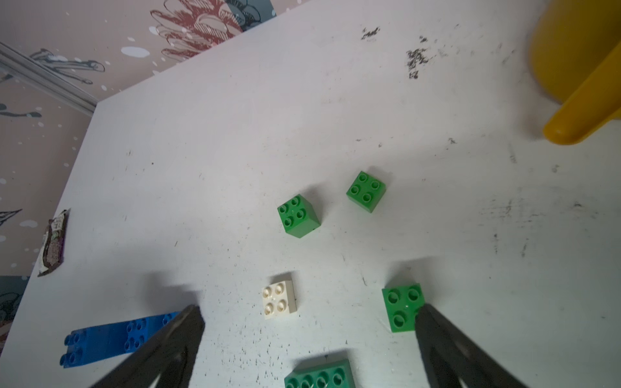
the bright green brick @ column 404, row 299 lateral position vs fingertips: right 7.9 cm
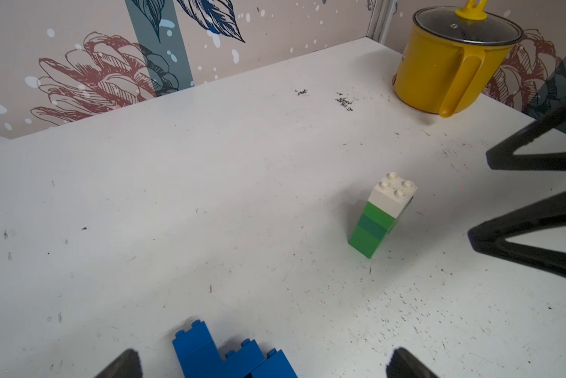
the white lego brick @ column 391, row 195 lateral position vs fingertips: right 12.3 cm
